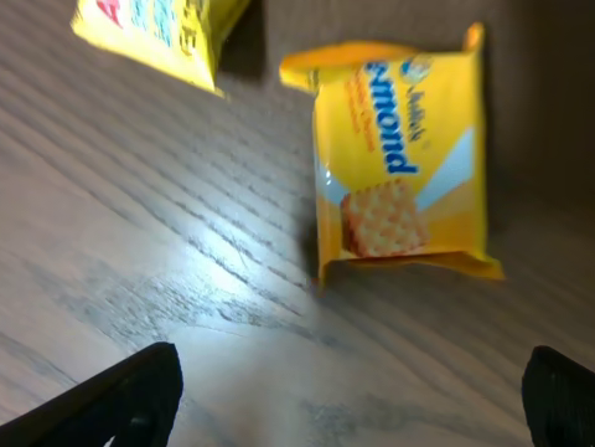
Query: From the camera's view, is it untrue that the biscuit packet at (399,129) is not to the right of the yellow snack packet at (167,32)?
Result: yes
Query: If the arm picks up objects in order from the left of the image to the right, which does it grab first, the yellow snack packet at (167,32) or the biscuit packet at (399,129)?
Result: the yellow snack packet
